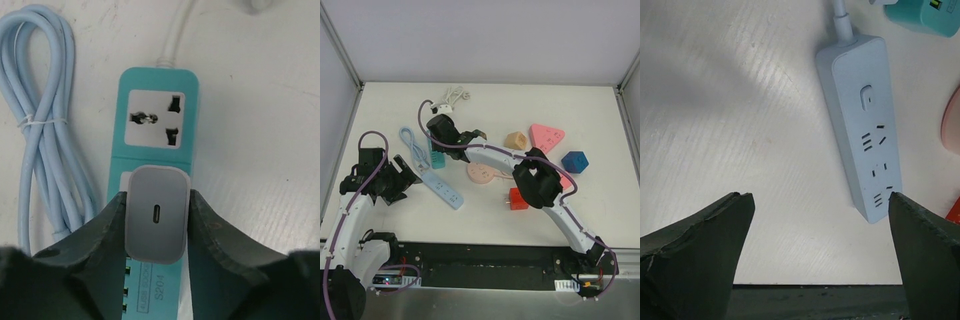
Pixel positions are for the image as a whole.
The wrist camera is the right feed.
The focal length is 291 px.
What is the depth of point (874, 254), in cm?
34.2
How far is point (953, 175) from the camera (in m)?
0.340
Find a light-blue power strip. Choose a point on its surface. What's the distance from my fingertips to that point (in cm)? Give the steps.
Where the fingertips would meet: pixel (816, 198), depth ≈ 14.9 cm
Light-blue power strip: pixel (860, 127), depth ≈ 20.8 cm
Ahead = object depth - fingertip depth = 20.8 - 14.9 = 5.9 cm
Right of the fingertips ≈ 3.1 cm
Down from the fingertips ≈ -4.4 cm
Total distance = √(ahead² + right² + down²) = √(5.9² + 3.1² + (-4.4)²) = 8.0 cm
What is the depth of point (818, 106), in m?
0.216
